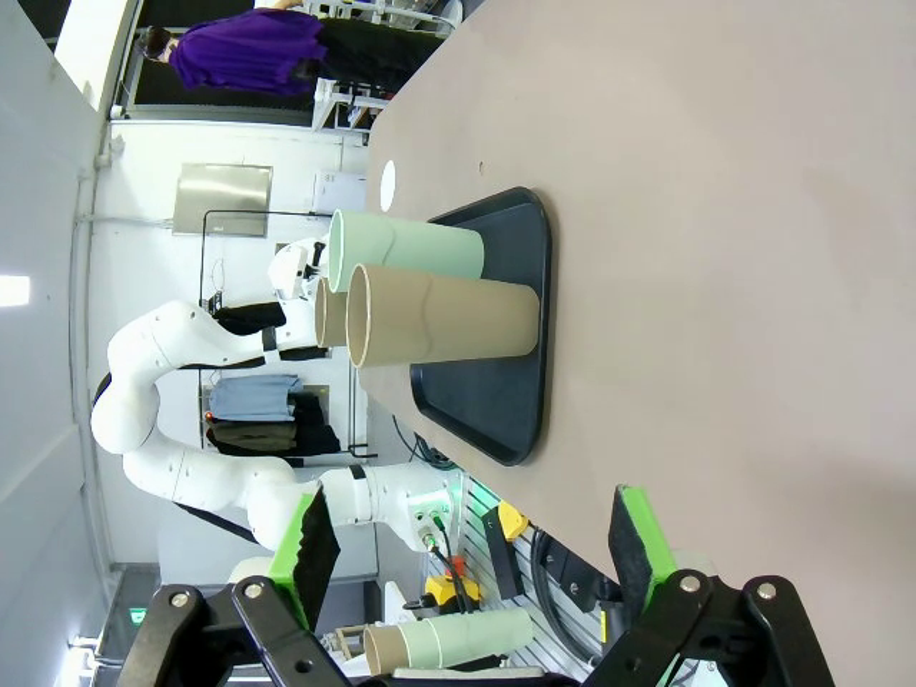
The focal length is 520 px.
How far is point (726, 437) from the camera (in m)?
0.27
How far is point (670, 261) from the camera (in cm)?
31.5
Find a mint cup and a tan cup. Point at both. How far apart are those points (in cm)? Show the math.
Mint cup: pixel (364, 239), depth: about 48.5 cm
Tan cup: pixel (408, 315), depth: about 39.1 cm
Difference across the image: about 9.9 cm
Depth difference = 48.5 - 39.1 = 9.4 cm
Straight-line distance = sqrt(difference across the image^2 + depth difference^2) = sqrt(9.9^2 + 9.4^2) = 13.7 cm
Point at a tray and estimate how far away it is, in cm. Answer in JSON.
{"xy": [488, 401], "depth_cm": 54.4}
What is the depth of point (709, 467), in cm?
28.5
